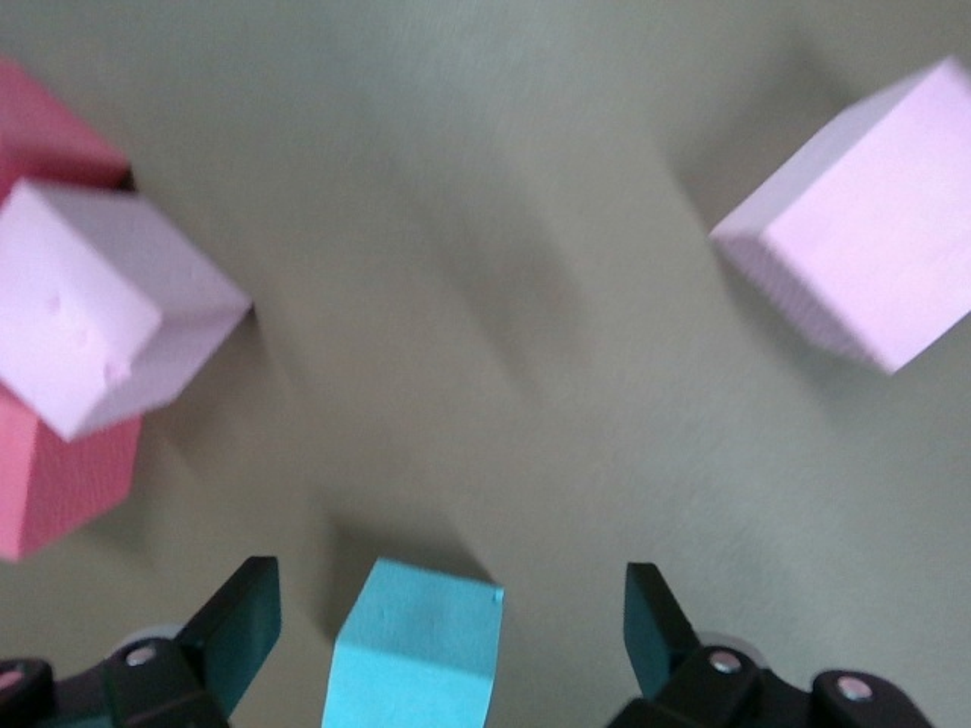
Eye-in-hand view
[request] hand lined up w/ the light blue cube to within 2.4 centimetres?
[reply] no
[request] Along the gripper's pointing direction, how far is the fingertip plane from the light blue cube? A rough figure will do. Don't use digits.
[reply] five centimetres
